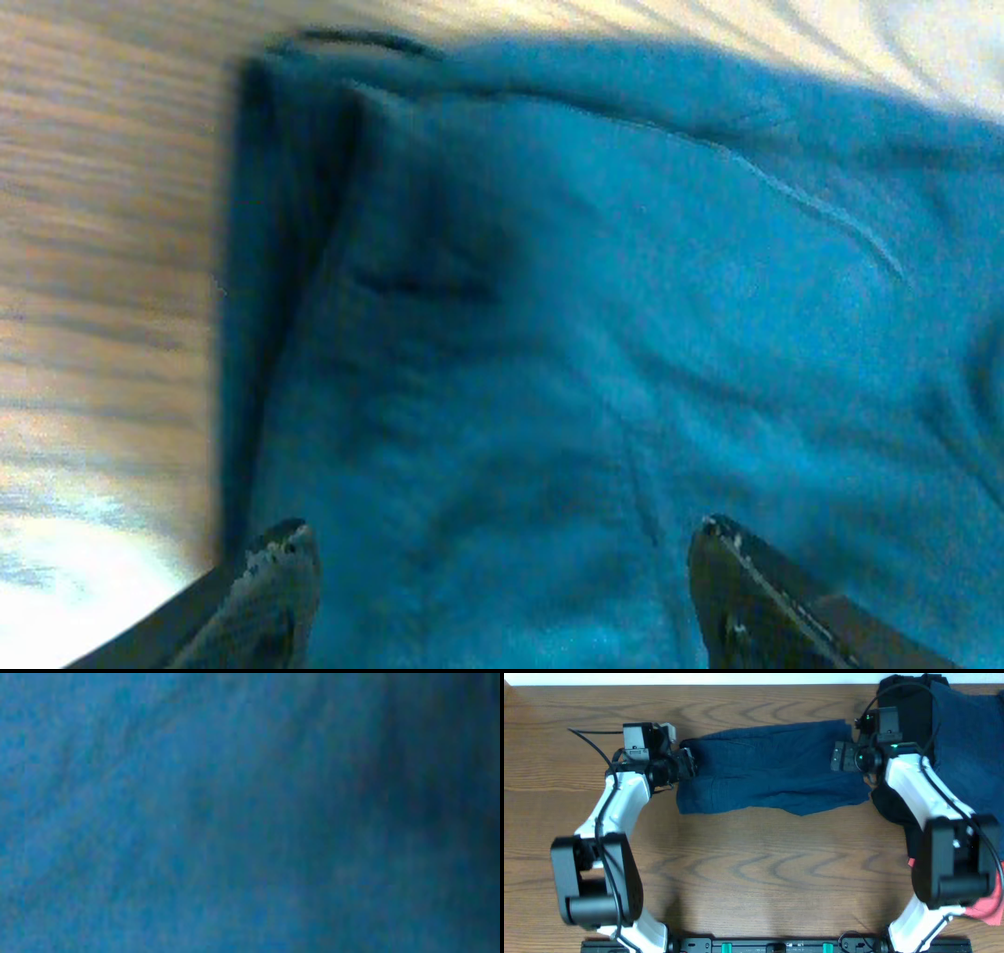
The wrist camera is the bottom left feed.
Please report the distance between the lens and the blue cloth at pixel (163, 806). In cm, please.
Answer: Its depth is about 19.7 cm.
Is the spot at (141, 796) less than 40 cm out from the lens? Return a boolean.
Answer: true
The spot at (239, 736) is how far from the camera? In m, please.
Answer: About 0.189 m from the camera.
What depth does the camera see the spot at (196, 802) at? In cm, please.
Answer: Approximately 19.3 cm.
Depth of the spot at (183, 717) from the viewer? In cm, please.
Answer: Roughly 19.7 cm from the viewpoint.
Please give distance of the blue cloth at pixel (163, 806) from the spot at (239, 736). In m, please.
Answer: ~0.032 m
